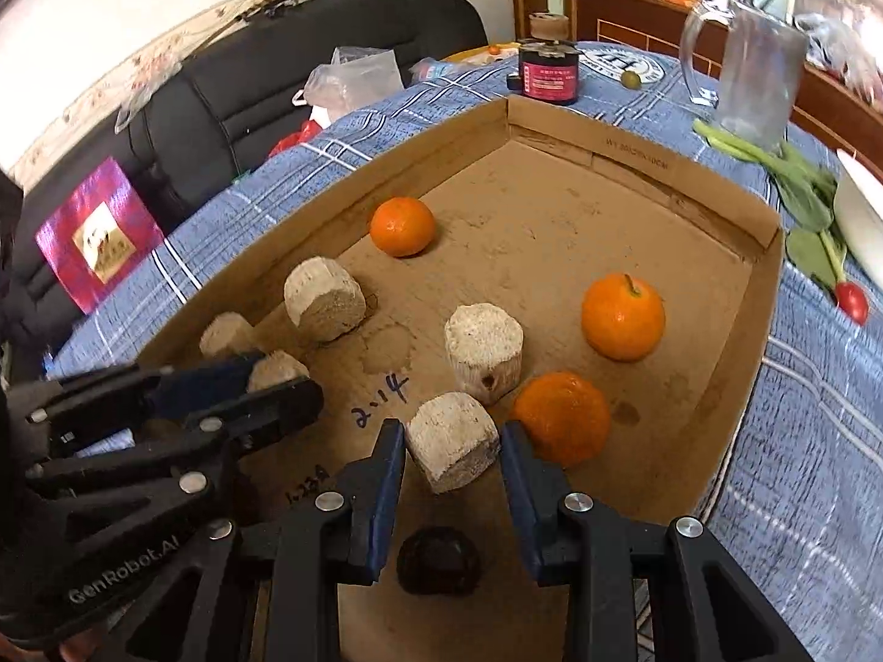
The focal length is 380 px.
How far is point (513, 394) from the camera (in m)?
0.144
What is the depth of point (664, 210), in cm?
19.6
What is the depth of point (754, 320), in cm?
12.5
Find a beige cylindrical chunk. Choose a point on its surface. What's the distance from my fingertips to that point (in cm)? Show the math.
Where the fingertips would meet: pixel (451, 435), depth ~ 12.9 cm
Beige cylindrical chunk: pixel (483, 339), depth ~ 13.4 cm
Forward = object depth - fingertip depth = 13.4 - 12.9 = 0.5 cm
Right of the fingertips ~ 1.1 cm
Down from the fingertips ~ -3.4 cm
Total distance = sqrt(forward**2 + right**2 + down**2) = sqrt(0.5**2 + 1.1**2 + (-3.4)**2) = 3.6 cm
